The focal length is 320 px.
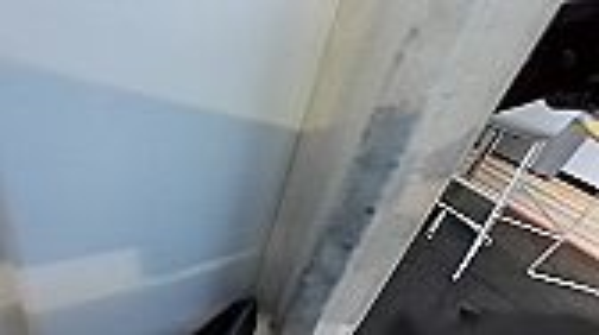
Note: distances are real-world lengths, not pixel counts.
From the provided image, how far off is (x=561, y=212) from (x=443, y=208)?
106.0 cm

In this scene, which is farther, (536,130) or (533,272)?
(533,272)

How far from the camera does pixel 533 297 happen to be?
164.5cm

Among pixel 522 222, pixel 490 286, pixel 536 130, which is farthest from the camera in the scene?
pixel 522 222

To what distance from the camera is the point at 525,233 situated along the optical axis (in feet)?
7.13

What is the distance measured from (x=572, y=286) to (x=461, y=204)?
726mm

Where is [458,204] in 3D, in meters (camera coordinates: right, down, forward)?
(1.125, 0.198, 2.211)

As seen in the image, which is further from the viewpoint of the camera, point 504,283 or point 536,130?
point 504,283

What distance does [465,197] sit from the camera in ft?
7.60

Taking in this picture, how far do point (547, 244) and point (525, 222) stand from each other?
0.675ft

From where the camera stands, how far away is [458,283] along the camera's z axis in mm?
1626

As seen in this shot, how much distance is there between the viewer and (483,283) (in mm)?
1666

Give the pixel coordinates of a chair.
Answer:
(525,151)

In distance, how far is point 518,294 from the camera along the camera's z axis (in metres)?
1.65

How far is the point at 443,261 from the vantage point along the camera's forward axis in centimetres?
174.0

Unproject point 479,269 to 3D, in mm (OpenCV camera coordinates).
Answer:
(1011, 510, 1753)

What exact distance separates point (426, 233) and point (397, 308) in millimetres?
630

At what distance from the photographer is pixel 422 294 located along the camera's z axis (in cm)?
151.4
